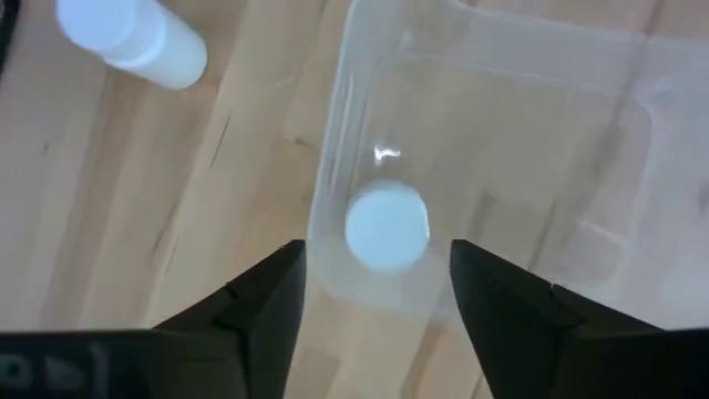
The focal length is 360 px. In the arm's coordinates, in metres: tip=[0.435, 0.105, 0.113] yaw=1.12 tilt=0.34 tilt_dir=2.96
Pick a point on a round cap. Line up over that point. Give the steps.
Round cap: pixel (388, 232)
Where the gripper would land: (386, 240)
Gap right in the picture ≈ 0.001 m
Gap up in the picture ≈ 0.004 m
Picture right, in the arm's axes = (cos(yaw), sin(yaw)) = (cos(1.12), sin(1.12)) = (0.436, 0.900)
Picture up, in the arm's axes = (-sin(yaw), cos(yaw)) = (-0.900, 0.436)
Move = gap right * picture right + gap up * picture up = 0.001 * (0.436, 0.900) + 0.004 * (-0.900, 0.436) = (-0.003, 0.003) m
New position = tip + move = (0.435, 0.105) + (-0.003, 0.003) = (0.432, 0.108) m
Distance to move = sqrt((-0.003)^2 + 0.003^2) = 0.004 m
Lined up before the move (within 0.02 m)? 0.004 < 0.02, so yes
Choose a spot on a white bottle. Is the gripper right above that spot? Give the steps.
White bottle: pixel (129, 31)
Where the gripper would land: (386, 240)
Gap right in the picture ≈ -0.115 m
Gap up in the picture ≈ 0.093 m
Picture right, in the arm's axes = (cos(yaw), sin(yaw)) = (cos(1.12), sin(1.12)) = (0.436, 0.900)
Picture up, in the arm's axes = (-sin(yaw), cos(yaw)) = (-0.900, 0.436)
Move = gap right * picture right + gap up * picture up = -0.115 * (0.436, 0.900) + 0.093 * (-0.900, 0.436) = (-0.134, -0.063) m
New position = tip + move = (0.435, 0.105) + (-0.134, -0.063) = (0.301, 0.042) m
Distance to move = sqrt((-0.134)^2 + (-0.063)^2) = 0.148 m
Lined up (within 0.02 m)? 0.148 >= 0.02, so no
